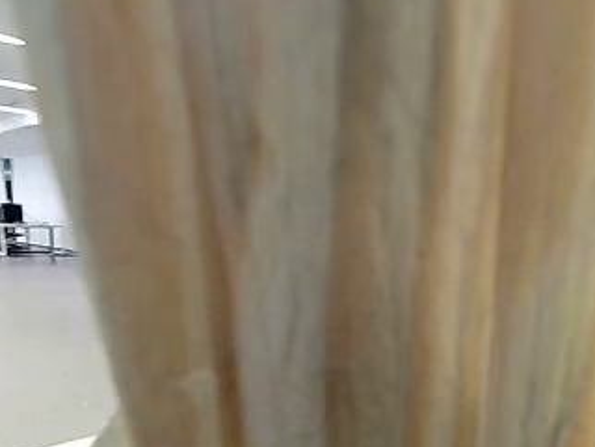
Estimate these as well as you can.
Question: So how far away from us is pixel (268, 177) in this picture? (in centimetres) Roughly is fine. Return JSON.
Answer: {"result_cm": 5}

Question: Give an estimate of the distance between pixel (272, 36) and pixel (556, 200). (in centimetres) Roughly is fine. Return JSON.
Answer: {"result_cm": 3}

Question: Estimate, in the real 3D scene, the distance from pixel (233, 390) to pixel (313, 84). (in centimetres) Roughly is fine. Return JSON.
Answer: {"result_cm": 3}

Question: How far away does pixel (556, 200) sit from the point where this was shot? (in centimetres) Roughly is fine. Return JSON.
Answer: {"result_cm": 5}

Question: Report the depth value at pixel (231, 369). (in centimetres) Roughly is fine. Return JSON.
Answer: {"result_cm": 5}

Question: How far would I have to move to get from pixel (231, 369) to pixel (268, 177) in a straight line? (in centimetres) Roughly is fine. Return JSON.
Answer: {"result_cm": 2}

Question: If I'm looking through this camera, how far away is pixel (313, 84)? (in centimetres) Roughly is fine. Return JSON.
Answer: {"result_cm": 5}

